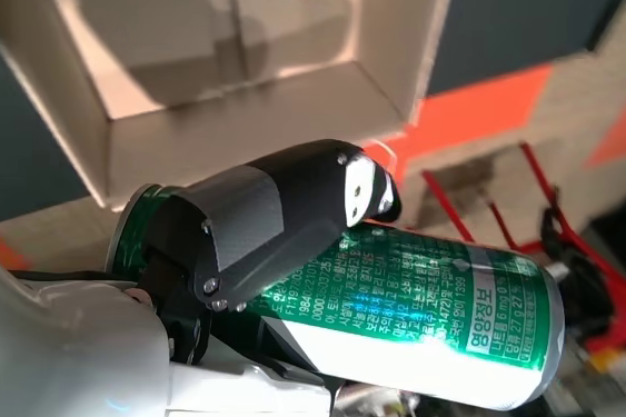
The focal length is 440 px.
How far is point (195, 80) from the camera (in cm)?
34.0
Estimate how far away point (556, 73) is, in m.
1.496
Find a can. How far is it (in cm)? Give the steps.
Pixel: (448, 319)
Edges: (392, 387), (423, 235)
Span in the image = √((423 - 392)² + (387 - 235)²) = 155 px
Physical span ≈ 4.6 cm
Depth = focal length × physical span / span in the image = 440 × 4.6 / 155 = 13.1 cm
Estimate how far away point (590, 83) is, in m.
1.589
